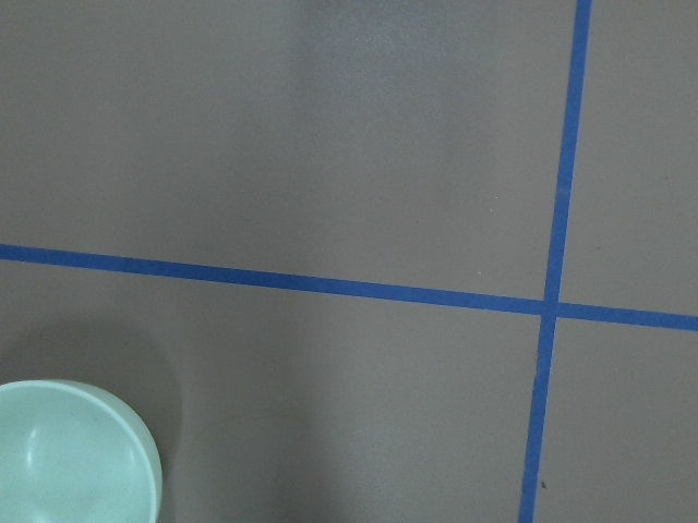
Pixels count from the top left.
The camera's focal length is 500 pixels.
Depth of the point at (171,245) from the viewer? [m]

0.335 m.

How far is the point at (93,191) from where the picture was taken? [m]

0.334 m.

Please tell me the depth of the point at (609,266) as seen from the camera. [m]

0.336 m.

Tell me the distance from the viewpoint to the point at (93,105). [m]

0.333 m.

